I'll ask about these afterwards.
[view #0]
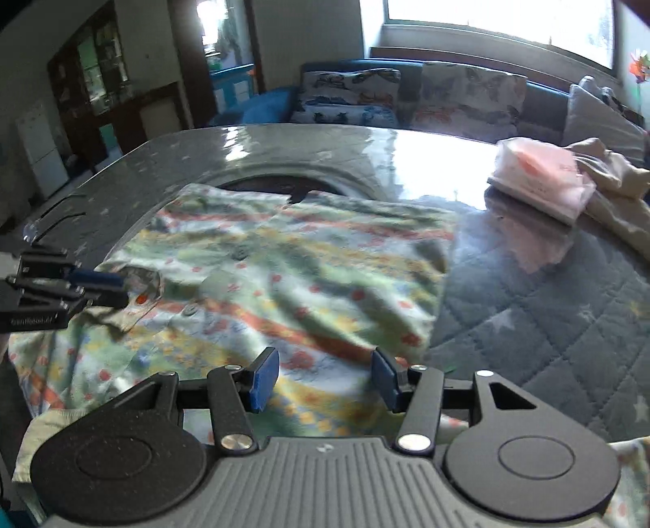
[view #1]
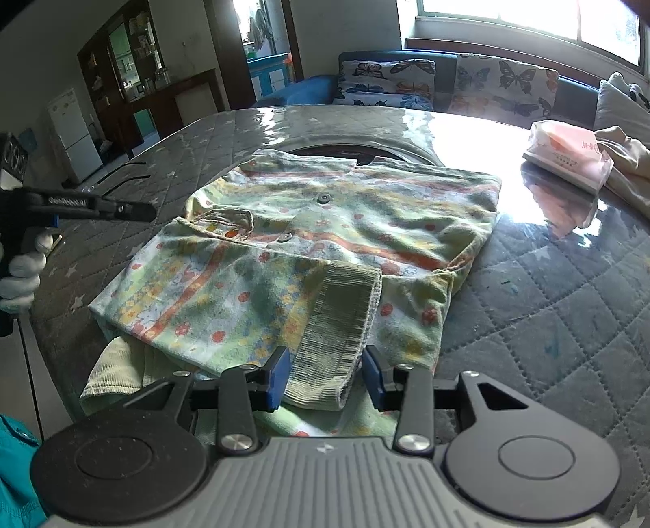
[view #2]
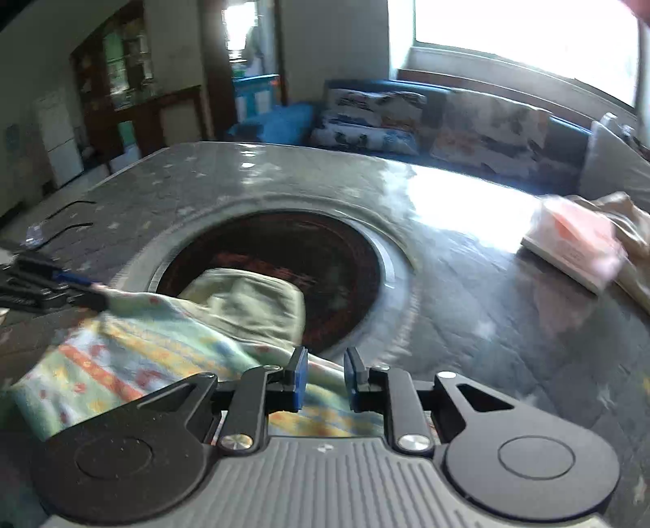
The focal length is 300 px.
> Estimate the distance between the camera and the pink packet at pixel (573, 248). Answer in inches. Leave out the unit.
9.5
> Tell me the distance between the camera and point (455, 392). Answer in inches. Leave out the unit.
3.0
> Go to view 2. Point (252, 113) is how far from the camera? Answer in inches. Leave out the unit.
119.1
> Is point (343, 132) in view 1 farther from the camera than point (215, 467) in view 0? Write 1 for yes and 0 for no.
1
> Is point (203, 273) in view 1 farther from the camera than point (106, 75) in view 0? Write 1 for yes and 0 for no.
0
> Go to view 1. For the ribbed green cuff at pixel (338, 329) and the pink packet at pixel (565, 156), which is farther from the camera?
pink packet
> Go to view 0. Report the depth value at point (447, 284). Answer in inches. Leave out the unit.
8.5
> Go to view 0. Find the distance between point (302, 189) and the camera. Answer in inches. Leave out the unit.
13.7
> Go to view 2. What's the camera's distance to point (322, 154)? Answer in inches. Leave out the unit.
21.0
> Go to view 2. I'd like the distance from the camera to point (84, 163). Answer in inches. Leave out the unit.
126.5
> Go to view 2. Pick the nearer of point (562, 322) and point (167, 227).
point (562, 322)
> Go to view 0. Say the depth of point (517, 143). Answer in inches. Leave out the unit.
11.1
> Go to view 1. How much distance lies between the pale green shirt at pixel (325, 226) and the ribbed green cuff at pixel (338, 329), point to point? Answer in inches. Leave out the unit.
4.7
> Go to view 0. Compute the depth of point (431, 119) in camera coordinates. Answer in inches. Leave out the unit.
56.7
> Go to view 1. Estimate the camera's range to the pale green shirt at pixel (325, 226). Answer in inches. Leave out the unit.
10.6
